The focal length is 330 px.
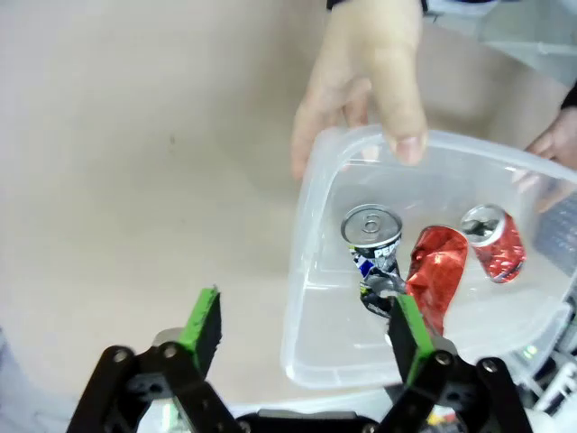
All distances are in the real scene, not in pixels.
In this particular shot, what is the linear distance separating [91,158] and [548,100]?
650 millimetres

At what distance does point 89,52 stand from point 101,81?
0.04 metres

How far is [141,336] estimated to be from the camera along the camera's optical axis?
0.40 metres

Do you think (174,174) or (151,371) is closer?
(151,371)

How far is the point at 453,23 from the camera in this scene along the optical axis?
0.32 m

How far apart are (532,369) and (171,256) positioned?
0.79 metres

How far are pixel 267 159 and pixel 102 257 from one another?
0.23m

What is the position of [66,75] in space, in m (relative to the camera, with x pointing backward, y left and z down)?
(-0.261, 0.232, -0.152)

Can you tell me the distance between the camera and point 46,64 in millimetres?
250

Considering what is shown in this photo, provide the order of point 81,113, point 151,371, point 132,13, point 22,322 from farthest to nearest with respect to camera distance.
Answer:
1. point 22,322
2. point 81,113
3. point 132,13
4. point 151,371

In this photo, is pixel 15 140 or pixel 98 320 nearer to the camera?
pixel 15 140

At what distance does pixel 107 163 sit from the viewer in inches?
12.18

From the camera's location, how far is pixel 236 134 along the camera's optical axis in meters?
0.33

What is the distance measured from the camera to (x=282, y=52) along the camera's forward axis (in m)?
0.30

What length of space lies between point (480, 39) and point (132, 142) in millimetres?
442

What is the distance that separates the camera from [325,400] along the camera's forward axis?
53.2 centimetres

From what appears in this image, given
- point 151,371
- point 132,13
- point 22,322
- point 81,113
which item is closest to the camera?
point 151,371

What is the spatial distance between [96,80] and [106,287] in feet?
0.81

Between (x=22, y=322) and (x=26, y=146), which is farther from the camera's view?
(x=22, y=322)

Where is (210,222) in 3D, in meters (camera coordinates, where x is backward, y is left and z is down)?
(-0.359, 0.087, 0.001)

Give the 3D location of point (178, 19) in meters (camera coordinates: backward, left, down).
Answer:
(-0.267, 0.108, -0.199)

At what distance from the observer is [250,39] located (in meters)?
0.29

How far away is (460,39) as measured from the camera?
323mm
